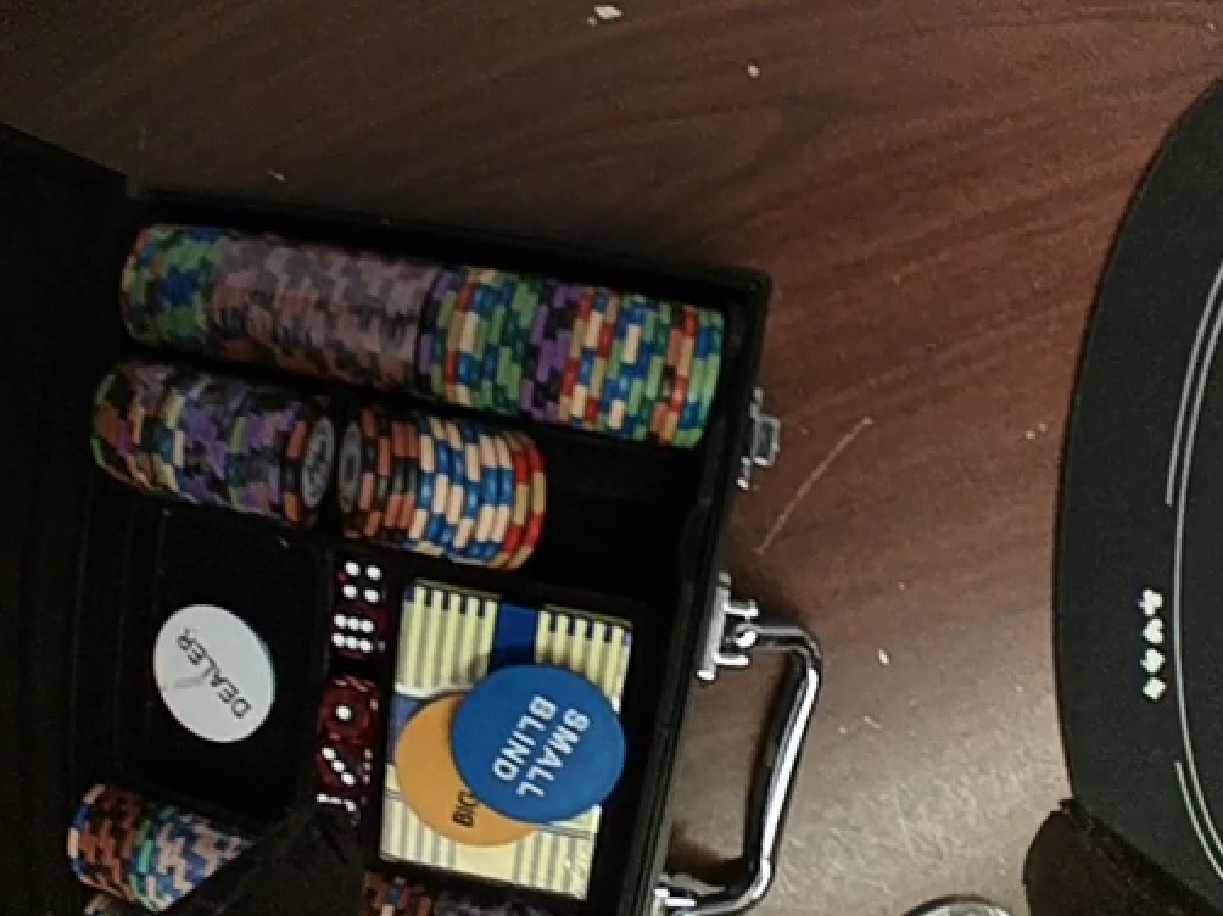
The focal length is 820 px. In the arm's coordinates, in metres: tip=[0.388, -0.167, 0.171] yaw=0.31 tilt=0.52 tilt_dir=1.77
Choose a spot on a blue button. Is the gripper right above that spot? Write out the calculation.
Blue button: pixel (534, 732)
Going straight down, the gripper lands at: (672, 678)
Offset right in the image ~ -0.037 m
Offset up in the image ~ -0.015 m
Image right, in the arm's axes = (cos(yaw), sin(yaw)) = (cos(0.31), sin(0.31)) = (0.952, 0.305)
Image up, in the arm's axes = (-sin(yaw), cos(yaw)) = (-0.305, 0.952)
Move = offset right * image right + offset up * image up = -0.037 * (0.952, 0.305) + (-0.015) * (-0.305, 0.952) = (-0.031, -0.026) m
Goal = tip + move = (0.388, -0.167) + (-0.031, -0.026) = (0.357, -0.193) m
Length of the move = sqrt((-0.031)**2 + (-0.026)**2) = 0.040 m
Lined up (within 0.02 m)? 0.040 >= 0.02, so no
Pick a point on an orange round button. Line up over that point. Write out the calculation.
Orange round button: pixel (432, 788)
Going straight down, the gripper lands at: (672, 678)
Offset right in the image ~ -0.069 m
Offset up in the image ~ -0.036 m
Image right, in the arm's axes = (cos(yaw), sin(yaw)) = (cos(0.31), sin(0.31)) = (0.952, 0.305)
Image up, in the arm's axes = (-sin(yaw), cos(yaw)) = (-0.305, 0.952)
Move = offset right * image right + offset up * image up = -0.069 * (0.952, 0.305) + (-0.036) * (-0.305, 0.952) = (-0.055, -0.055) m
Goal = tip + move = (0.388, -0.167) + (-0.055, -0.055) = (0.333, -0.222) m
Length of the move = sqrt((-0.055)**2 + (-0.055)**2) = 0.078 m
Lined up already (within 0.02 m)? 0.078 >= 0.02, so no
